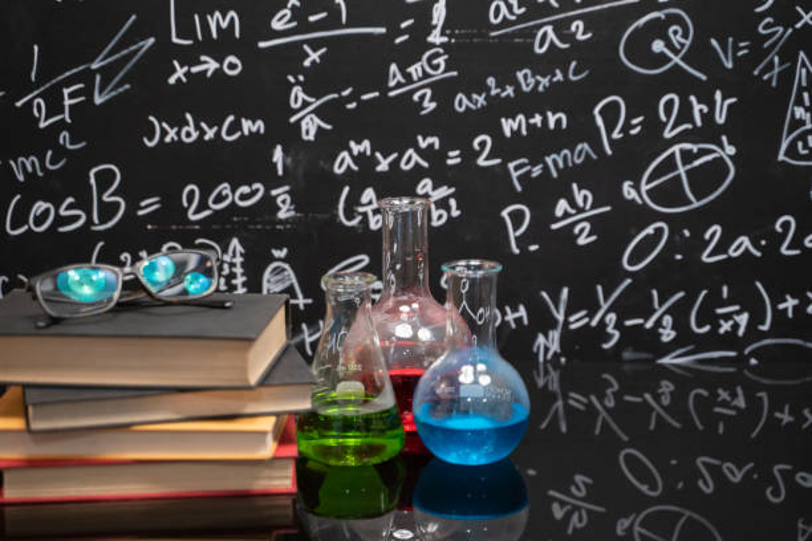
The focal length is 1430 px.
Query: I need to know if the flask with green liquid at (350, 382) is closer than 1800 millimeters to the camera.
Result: Yes.
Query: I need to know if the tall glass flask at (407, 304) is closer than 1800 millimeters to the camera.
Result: Yes.
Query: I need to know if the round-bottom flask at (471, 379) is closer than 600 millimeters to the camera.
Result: No.
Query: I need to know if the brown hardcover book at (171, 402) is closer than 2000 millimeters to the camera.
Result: Yes.
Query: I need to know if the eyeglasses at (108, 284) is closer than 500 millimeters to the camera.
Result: No.
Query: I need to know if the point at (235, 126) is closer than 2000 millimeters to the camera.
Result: Yes.
